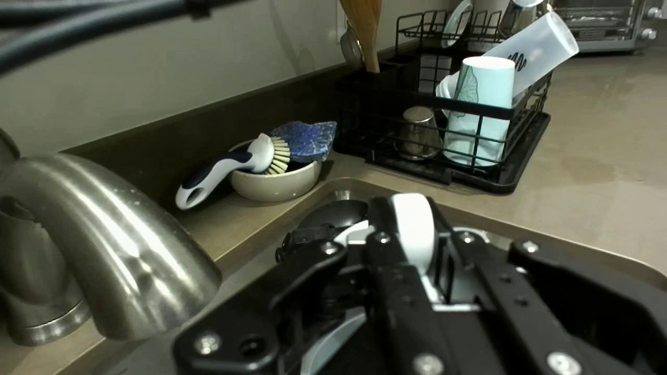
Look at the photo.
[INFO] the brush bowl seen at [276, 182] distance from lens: 18.8 inches
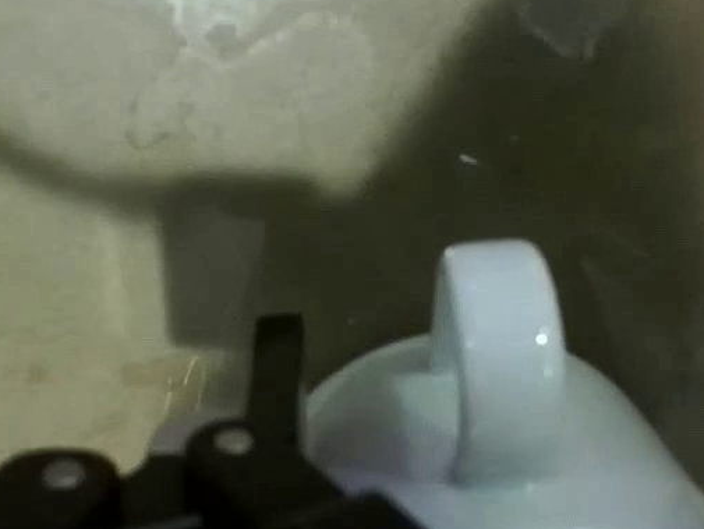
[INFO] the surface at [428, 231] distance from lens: 7.1 inches
